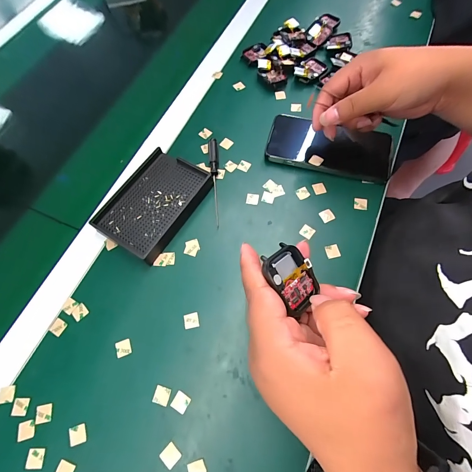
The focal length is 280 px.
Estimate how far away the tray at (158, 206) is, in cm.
35.7
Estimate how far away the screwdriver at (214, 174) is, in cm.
37.0
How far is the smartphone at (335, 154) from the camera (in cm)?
38.0
